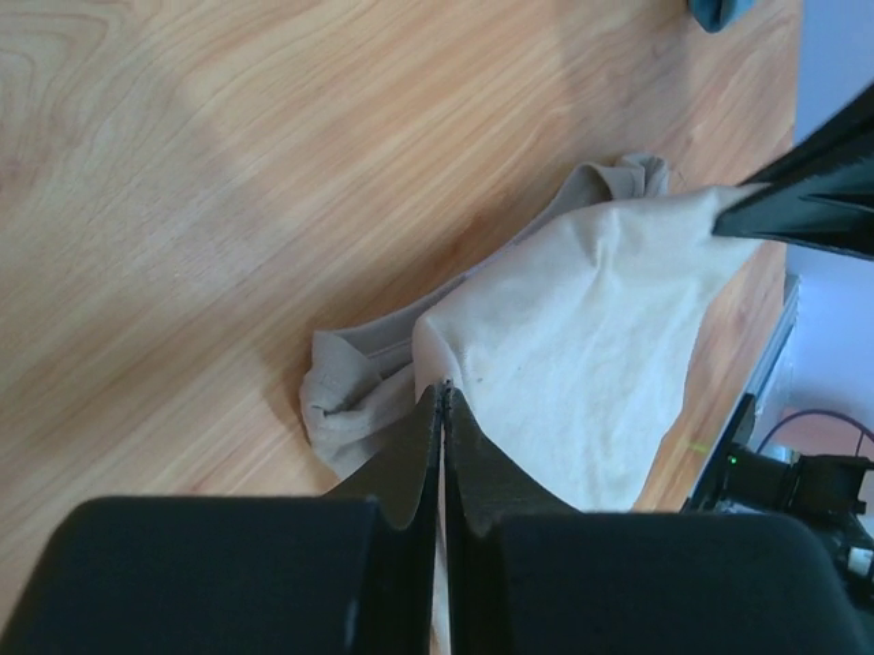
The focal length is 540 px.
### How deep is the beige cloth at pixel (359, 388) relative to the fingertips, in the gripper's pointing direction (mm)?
24 millimetres ahead.

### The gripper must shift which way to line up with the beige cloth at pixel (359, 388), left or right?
Hmm, left.

